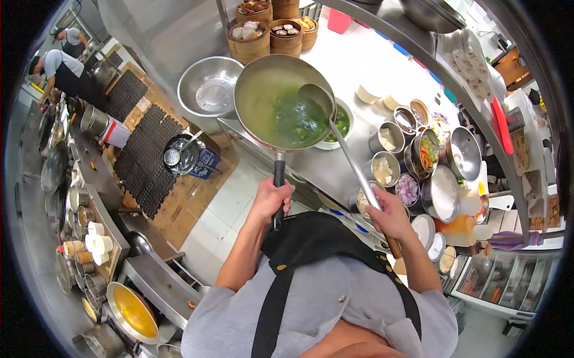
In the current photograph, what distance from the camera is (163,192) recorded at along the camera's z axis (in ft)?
4.411

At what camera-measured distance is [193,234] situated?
1335mm

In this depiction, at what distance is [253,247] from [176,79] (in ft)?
2.094

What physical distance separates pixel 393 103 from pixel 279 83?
1.711ft

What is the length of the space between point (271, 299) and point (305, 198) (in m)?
0.837

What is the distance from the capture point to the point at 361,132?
667 millimetres

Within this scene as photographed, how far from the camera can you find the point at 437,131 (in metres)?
0.628

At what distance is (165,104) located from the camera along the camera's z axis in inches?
58.91

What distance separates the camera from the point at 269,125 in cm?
50.9

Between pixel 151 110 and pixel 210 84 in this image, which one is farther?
pixel 151 110

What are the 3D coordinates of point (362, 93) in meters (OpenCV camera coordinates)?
(0.318, -0.346, 0.696)

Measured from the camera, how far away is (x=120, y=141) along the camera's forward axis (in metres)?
1.322

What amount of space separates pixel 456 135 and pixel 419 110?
0.220m

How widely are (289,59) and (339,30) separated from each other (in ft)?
6.629

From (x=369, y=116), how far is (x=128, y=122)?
2258 millimetres

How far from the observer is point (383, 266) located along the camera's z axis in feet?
0.861

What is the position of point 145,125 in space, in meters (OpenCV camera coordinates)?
(-1.454, -0.495, 1.416)

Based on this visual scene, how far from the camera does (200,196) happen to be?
138.0 centimetres

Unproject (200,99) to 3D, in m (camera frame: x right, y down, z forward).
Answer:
(-0.322, -0.275, 0.583)
